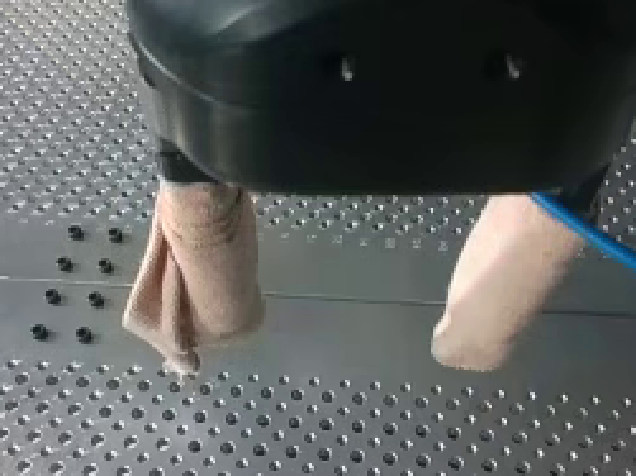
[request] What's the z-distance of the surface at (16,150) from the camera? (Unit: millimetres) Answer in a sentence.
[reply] The surface at (16,150) has a depth from the camera of 640 mm.
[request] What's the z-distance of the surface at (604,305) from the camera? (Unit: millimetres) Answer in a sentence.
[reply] The surface at (604,305) has a depth from the camera of 542 mm.
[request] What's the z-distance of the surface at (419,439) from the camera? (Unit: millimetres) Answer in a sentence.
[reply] The surface at (419,439) has a depth from the camera of 473 mm.
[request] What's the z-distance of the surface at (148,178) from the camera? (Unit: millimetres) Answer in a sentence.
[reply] The surface at (148,178) has a depth from the camera of 621 mm.
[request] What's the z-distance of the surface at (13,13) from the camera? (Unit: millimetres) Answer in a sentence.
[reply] The surface at (13,13) has a depth from the camera of 765 mm.
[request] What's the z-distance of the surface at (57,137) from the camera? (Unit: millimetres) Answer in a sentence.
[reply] The surface at (57,137) has a depth from the camera of 652 mm.
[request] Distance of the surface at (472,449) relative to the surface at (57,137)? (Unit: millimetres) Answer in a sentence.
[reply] The estimated distance from the surface at (472,449) to the surface at (57,137) is 421 mm.
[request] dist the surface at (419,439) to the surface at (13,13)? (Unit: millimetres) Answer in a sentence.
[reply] The surface at (13,13) lies at a distance from the surface at (419,439) of about 578 mm.
